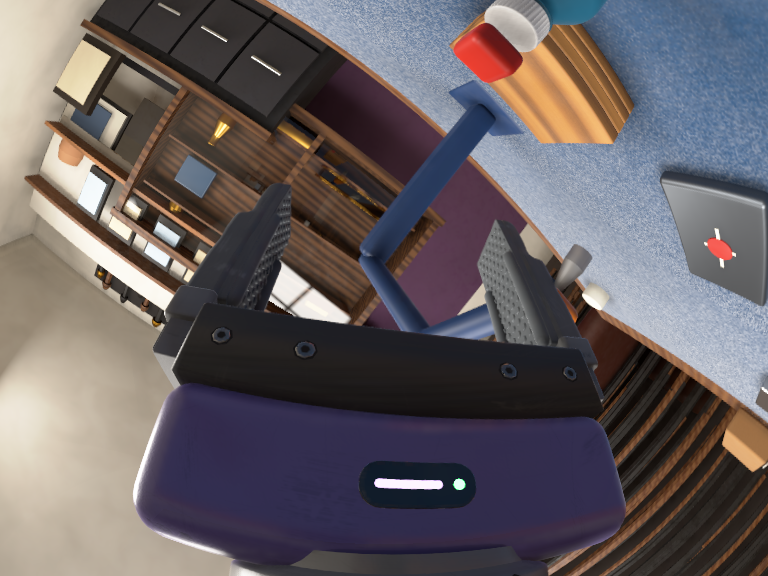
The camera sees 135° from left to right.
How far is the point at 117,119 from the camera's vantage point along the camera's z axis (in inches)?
58.29

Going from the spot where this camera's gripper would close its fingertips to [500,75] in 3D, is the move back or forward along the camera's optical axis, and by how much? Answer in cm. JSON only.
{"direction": "back", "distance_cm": 2.6}

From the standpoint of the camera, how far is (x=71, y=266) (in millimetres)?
1965

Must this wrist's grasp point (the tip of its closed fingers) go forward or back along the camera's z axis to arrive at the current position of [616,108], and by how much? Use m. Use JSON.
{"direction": "forward", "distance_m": 0.097}

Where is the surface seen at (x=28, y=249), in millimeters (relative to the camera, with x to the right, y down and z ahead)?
(-3091, -335, 1596)

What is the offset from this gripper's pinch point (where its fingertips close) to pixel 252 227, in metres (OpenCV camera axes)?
(-0.049, 0.008, -0.045)

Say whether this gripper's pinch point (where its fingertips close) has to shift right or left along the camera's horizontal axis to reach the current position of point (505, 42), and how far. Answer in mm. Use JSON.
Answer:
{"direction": "right", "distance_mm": 52}

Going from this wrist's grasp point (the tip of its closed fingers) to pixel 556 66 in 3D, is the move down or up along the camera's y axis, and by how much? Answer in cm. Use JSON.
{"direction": "up", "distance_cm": 17.7}

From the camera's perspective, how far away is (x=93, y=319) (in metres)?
1.83

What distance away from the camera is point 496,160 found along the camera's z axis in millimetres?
717

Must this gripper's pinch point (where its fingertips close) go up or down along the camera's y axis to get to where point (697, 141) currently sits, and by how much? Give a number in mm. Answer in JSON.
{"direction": "up", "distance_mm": 129}

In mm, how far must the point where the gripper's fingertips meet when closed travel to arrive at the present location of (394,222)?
409

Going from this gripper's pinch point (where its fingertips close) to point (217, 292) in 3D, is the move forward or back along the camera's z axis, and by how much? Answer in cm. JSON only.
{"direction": "back", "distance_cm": 6.9}

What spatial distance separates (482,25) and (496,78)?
0.093 ft

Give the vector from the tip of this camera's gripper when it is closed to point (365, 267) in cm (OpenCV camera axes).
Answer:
(-3.5, -0.6, 40.6)

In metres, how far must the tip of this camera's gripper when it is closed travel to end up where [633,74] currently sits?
0.33

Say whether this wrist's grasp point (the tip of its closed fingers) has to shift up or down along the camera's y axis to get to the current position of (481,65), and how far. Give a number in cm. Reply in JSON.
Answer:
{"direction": "up", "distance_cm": 7.7}

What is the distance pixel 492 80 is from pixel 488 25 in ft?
0.10

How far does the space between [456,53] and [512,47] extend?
2.9 centimetres

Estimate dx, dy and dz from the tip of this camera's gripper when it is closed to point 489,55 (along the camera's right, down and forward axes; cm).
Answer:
(4.4, -7.5, -3.5)
